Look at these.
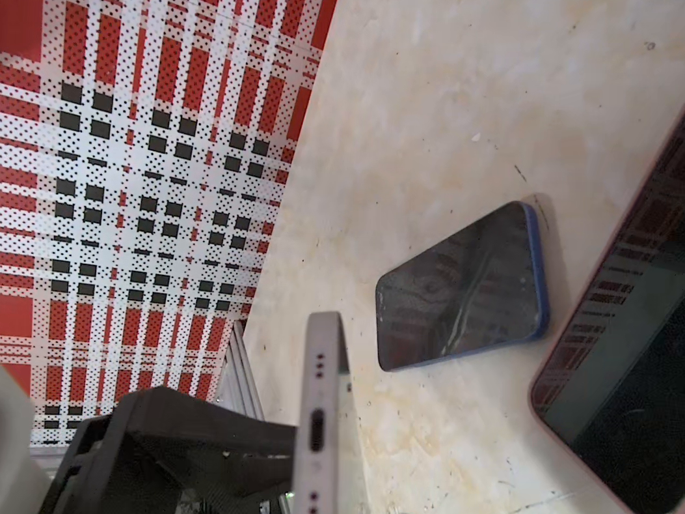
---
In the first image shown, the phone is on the right.
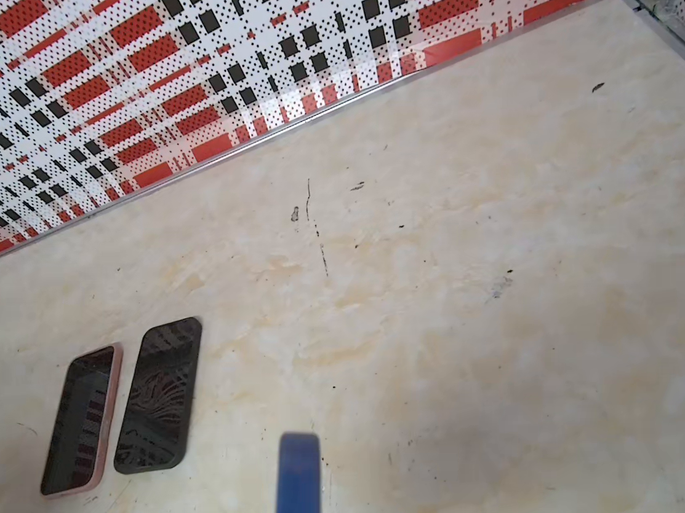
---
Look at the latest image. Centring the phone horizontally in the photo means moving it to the right.
